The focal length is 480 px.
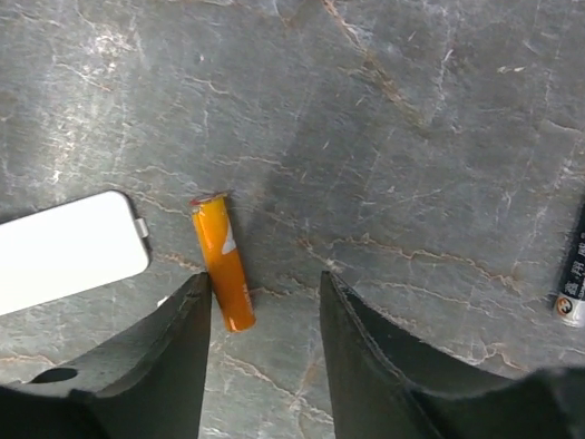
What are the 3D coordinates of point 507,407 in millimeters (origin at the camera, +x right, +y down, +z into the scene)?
(17, 15, 39)

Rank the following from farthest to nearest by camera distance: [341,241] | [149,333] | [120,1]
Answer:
[341,241], [120,1], [149,333]

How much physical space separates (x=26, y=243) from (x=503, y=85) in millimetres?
150

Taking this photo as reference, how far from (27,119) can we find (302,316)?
0.341ft

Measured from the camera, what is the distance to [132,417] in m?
0.060

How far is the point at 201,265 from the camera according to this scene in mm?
152

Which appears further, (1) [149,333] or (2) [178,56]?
(2) [178,56]

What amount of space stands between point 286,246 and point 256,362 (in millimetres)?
43

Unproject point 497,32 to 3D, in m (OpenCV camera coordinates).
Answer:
(0.057, -0.052, 0.138)

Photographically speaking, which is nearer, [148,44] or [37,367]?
[148,44]

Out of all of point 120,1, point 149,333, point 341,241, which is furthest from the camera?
point 341,241

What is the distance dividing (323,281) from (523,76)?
0.271 feet

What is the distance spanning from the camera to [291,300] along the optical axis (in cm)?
15.7

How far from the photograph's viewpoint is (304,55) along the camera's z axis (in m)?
0.137

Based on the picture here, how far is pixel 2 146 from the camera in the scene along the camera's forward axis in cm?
13.9

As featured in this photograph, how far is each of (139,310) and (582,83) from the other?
0.151m

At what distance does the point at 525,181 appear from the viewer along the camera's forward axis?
15.0cm

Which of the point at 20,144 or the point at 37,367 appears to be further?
the point at 37,367

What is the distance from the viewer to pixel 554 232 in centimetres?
15.6

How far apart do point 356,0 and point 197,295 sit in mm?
90

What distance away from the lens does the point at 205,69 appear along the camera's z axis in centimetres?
13.6

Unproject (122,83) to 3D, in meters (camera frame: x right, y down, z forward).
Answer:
(-0.049, -0.039, 0.136)

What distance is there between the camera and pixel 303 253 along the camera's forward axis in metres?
0.153
